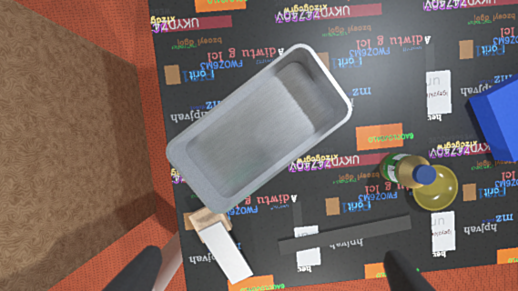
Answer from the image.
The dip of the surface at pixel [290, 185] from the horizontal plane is 0°.
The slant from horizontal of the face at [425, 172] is 0°.
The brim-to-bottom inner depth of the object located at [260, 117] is 8.6 centimeters.
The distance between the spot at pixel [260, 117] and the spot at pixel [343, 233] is 25.9 centimeters.
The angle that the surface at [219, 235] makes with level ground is 12°.
